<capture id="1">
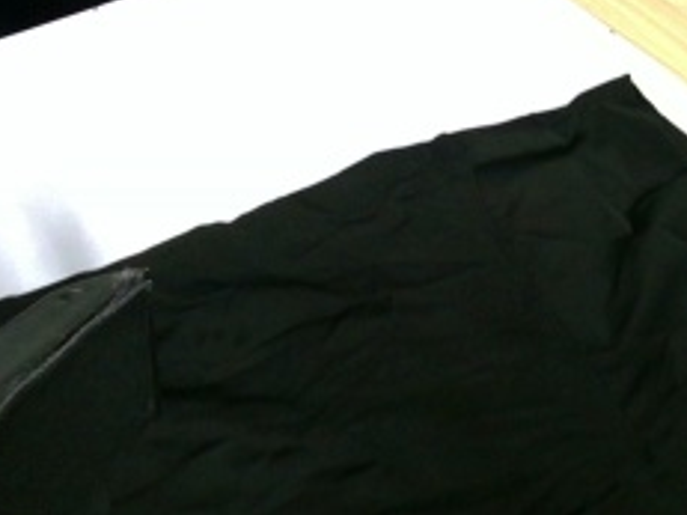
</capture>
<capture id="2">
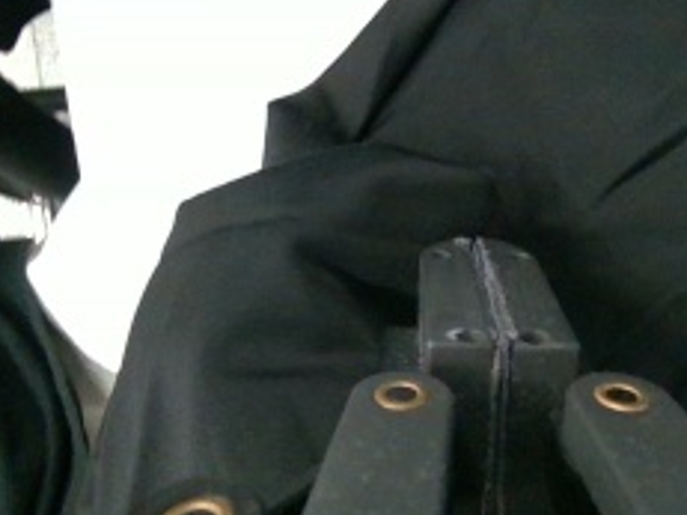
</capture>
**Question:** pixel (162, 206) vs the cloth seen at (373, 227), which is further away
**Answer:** pixel (162, 206)

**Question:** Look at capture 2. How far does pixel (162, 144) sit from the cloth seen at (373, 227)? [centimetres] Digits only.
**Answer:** 8.7

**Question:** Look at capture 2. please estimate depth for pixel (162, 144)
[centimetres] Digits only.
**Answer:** 19.7

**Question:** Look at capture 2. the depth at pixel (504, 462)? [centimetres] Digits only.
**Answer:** 8.2

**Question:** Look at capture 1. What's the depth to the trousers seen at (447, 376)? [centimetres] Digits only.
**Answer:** 24.5

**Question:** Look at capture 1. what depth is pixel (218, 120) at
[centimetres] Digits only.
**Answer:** 35.1

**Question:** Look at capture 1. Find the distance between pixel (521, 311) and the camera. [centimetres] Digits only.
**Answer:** 25.7

